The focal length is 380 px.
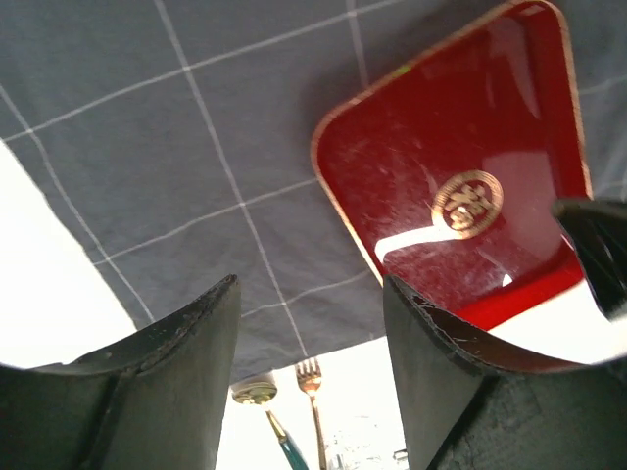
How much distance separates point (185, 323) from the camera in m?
0.095

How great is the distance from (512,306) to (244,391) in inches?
9.86

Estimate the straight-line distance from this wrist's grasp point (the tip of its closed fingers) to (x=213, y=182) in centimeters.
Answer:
12.4

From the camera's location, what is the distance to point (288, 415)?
0.375 m

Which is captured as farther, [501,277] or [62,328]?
[501,277]

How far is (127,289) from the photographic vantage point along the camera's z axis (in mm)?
262

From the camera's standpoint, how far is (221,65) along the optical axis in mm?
211

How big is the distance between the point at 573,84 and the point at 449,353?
0.244 metres

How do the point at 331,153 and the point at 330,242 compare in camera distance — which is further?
the point at 330,242

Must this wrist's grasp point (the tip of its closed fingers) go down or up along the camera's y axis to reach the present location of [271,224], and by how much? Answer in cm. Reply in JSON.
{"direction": "up", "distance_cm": 2.6}

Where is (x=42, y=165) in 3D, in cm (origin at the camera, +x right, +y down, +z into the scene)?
(-15.8, -4.0, 21.7)

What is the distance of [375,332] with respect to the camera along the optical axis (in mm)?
331

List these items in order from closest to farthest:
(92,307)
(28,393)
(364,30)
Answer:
(28,393)
(364,30)
(92,307)

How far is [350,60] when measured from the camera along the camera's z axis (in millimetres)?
222

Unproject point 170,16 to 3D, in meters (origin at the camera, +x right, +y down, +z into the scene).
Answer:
(-0.075, -0.114, 0.196)

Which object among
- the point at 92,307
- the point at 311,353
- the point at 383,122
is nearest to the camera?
the point at 383,122

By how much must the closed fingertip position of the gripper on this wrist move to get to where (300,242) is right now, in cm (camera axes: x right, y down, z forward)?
(-0.9, -1.4, 12.5)

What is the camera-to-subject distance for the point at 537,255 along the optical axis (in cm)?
32.5

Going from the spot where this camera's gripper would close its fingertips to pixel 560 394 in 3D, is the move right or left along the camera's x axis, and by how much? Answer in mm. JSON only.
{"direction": "right", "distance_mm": 32}

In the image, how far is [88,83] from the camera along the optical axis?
0.203 m

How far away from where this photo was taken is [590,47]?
0.799 feet

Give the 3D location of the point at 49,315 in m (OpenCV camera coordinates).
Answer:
(-0.191, 0.057, 0.269)

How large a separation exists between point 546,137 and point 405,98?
115 mm

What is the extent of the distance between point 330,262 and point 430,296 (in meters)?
0.100

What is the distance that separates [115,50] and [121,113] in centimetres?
3.2

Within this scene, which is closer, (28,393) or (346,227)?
(28,393)

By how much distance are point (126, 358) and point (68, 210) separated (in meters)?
0.202
